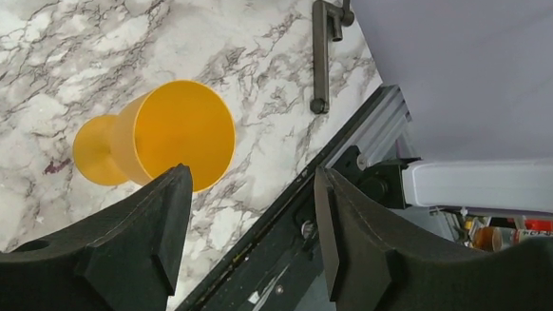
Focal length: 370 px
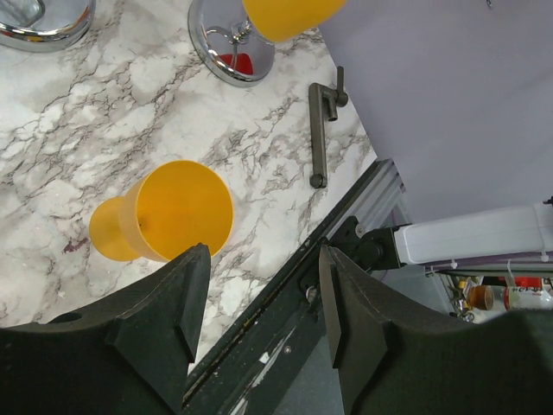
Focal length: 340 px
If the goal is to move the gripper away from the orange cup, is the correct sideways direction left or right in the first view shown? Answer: right
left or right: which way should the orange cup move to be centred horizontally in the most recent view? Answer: right
